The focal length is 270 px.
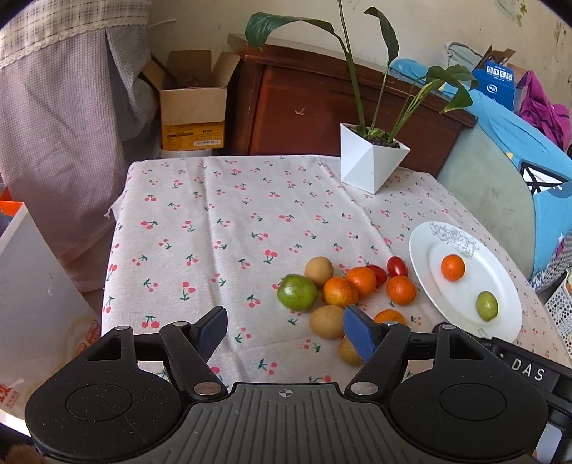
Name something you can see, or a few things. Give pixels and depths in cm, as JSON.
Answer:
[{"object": "cherry-print tablecloth", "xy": [222, 228], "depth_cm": 26.5}]

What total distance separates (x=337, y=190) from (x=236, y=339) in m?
0.27

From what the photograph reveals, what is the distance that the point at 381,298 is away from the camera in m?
0.25

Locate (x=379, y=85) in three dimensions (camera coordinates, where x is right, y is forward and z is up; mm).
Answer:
(141, 336, 247)

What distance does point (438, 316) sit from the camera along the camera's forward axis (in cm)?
24.5

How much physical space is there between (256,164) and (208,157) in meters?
0.07

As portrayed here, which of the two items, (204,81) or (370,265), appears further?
(204,81)

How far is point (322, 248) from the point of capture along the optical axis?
281mm

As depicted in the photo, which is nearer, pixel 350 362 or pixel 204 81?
pixel 350 362

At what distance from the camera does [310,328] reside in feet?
0.69

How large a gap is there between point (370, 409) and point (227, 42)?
2.574ft

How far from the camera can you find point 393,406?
0.168 ft

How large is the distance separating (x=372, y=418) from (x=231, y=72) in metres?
0.56

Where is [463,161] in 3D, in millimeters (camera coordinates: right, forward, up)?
(396, 482, 192)

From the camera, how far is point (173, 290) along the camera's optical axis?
203 mm

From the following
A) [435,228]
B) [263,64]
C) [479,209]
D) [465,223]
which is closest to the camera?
[263,64]

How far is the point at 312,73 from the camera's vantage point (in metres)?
0.32

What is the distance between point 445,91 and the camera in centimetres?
48.2
